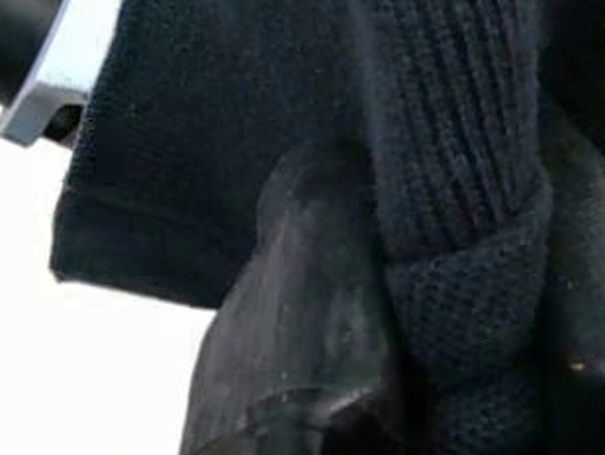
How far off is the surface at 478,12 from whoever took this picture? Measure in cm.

5.9 cm

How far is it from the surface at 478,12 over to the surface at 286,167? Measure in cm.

3.4 cm

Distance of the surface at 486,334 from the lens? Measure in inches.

2.4 in

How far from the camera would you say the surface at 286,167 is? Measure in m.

0.087 m

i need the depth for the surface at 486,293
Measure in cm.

5.9 cm

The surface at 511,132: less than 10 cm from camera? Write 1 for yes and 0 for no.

1

